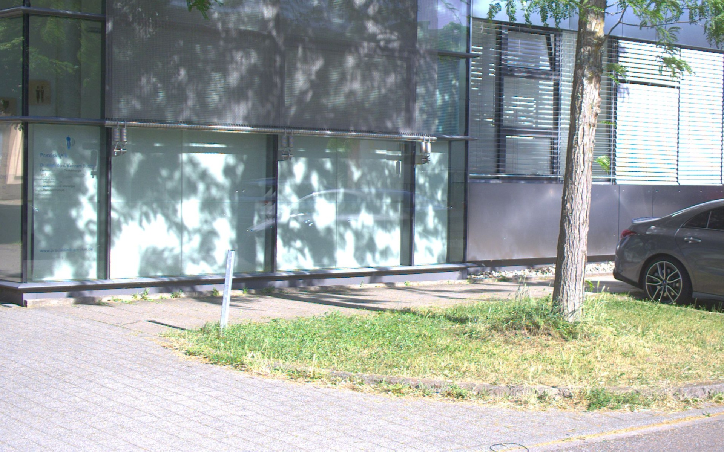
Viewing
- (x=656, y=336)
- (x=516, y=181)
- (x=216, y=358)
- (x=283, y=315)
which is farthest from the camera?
(x=516, y=181)

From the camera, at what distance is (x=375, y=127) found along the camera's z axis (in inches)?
618

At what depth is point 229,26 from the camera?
1421 cm

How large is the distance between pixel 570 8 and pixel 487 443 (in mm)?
4371

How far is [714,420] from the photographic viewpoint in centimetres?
942

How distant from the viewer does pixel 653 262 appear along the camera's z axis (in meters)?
15.7

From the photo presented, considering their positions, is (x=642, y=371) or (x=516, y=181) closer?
(x=642, y=371)

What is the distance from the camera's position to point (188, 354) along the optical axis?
34.8 ft

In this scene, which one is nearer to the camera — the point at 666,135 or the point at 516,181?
the point at 516,181

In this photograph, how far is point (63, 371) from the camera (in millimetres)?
9699

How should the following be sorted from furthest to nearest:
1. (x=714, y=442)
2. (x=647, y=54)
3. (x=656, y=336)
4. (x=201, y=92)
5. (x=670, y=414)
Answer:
(x=647, y=54), (x=201, y=92), (x=656, y=336), (x=670, y=414), (x=714, y=442)

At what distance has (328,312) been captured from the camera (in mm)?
13217

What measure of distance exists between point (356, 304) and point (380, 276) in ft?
6.64

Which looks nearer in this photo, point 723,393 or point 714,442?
point 714,442

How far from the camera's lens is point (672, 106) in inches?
810

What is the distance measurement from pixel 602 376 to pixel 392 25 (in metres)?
6.73

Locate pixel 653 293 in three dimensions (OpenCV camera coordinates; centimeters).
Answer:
(369, 90, 1623)

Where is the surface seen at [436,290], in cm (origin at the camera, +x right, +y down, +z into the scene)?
(94, 84, 1592)

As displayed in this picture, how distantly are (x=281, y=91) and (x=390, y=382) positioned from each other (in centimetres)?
583

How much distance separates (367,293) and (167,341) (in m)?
4.44

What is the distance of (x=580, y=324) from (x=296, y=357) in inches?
111

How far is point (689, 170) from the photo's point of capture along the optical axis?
2091cm

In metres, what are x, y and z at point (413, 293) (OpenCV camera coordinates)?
(0.65, 0.86, 15.54)
